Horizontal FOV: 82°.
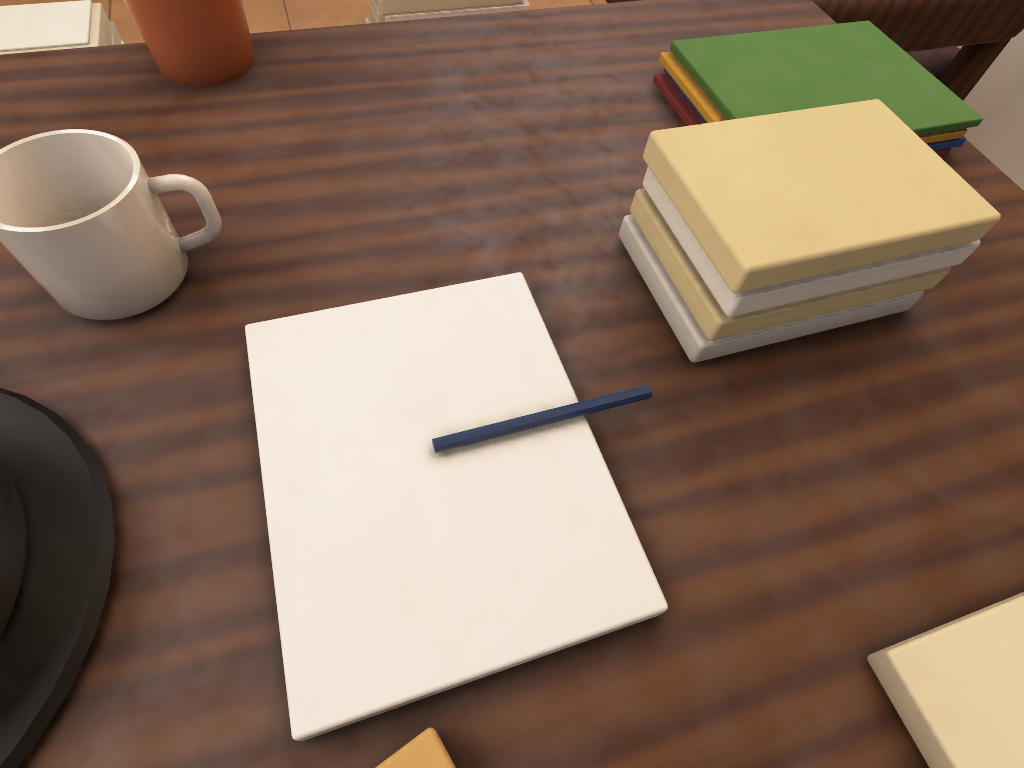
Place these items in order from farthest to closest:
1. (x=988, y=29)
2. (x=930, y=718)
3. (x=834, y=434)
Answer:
(x=988, y=29) > (x=834, y=434) > (x=930, y=718)

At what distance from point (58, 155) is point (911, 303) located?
2.259 ft

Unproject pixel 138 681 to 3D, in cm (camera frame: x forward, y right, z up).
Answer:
(32.5, -20.7, -16.5)

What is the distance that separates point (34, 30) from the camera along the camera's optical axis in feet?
4.78

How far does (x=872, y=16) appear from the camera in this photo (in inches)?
41.25

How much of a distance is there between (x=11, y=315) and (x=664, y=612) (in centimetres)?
52.1

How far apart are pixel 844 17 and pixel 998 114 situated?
1025mm

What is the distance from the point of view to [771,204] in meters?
0.41

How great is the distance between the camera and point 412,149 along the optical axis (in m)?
0.59

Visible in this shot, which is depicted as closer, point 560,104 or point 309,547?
point 309,547

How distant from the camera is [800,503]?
1.355ft

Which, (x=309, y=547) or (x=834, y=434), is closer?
(x=309, y=547)

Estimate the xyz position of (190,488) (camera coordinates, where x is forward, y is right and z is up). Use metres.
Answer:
(0.385, -0.211, -0.069)

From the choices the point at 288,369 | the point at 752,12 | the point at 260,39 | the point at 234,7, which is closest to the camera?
the point at 288,369

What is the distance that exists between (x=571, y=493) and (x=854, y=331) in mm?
304

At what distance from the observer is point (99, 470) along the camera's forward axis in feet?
1.25

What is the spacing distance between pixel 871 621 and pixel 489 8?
2.21 meters

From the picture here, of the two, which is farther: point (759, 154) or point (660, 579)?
point (759, 154)

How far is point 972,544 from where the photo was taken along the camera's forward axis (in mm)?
407

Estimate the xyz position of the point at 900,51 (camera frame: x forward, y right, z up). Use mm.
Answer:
(674, 447, 382)

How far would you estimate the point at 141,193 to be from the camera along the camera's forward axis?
1.330 feet

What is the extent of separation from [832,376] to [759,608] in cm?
20.8

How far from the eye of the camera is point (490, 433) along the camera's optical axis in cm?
39.4
